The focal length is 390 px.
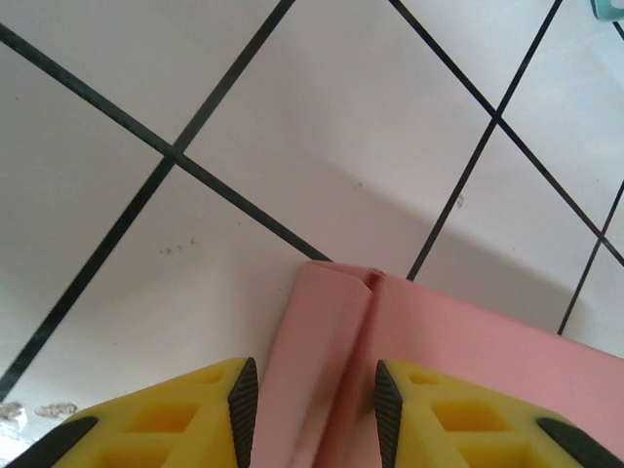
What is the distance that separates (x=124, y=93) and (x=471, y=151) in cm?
13.7

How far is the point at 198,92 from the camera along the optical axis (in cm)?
12.1

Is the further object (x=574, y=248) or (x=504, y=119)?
(x=574, y=248)

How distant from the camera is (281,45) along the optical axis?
0.131 metres

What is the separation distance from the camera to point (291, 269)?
0.136 metres

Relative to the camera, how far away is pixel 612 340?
0.218 m

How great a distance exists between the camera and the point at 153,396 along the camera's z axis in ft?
0.237

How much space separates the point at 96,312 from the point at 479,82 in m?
0.174

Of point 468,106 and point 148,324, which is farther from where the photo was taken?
point 468,106

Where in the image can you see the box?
(468, 370)

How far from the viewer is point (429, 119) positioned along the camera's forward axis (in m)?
0.158

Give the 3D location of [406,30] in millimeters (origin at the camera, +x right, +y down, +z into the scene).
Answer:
(38, -82, 152)

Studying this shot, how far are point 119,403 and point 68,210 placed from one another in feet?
0.206

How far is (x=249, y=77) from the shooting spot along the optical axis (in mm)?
127

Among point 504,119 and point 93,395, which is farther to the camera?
point 504,119

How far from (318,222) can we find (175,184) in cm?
5.0

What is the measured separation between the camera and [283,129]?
133mm

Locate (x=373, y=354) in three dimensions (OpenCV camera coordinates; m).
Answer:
(0.016, 0.030, 0.099)
